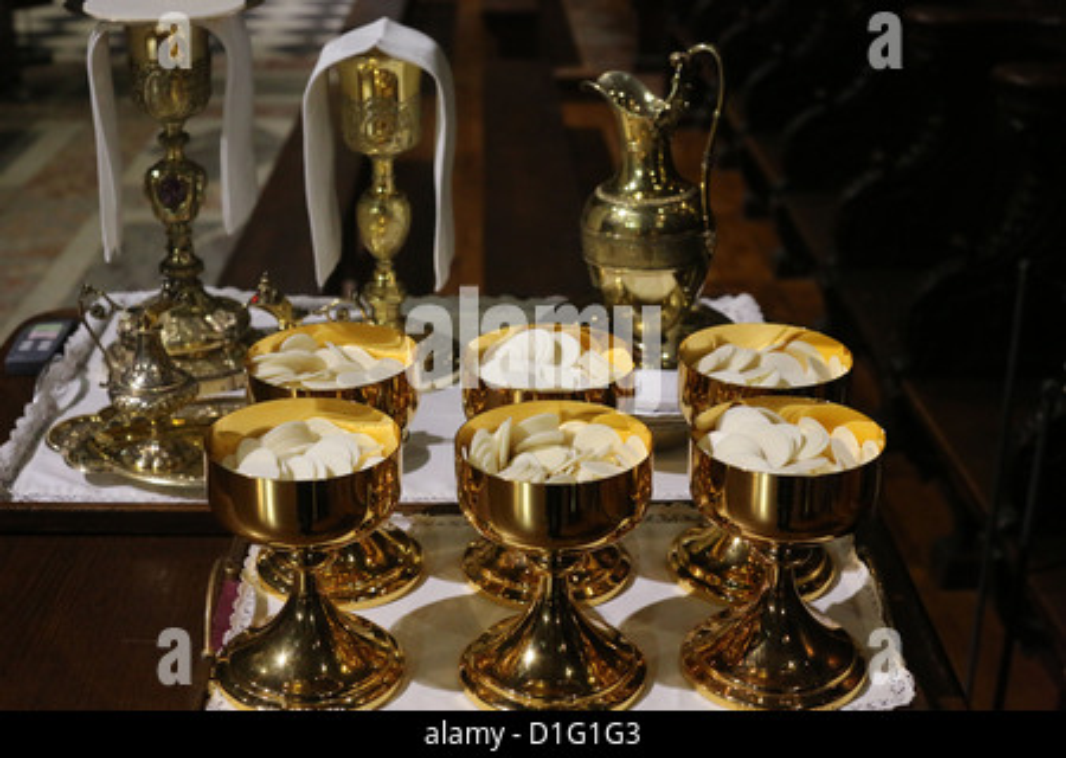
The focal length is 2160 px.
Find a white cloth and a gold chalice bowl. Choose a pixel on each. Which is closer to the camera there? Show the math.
White cloth: at (328, 148), depth ≈ 165.7 cm
Gold chalice bowl: at (306, 536), depth ≈ 123.2 cm
Depths: 123.2 < 165.7
Answer: gold chalice bowl
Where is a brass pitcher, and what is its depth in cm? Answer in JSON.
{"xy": [652, 209], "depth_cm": 156.9}
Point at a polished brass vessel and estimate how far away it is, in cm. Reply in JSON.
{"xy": [176, 209], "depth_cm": 169.0}
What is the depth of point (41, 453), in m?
1.590
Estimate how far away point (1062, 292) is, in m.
2.235
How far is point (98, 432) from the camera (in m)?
1.607
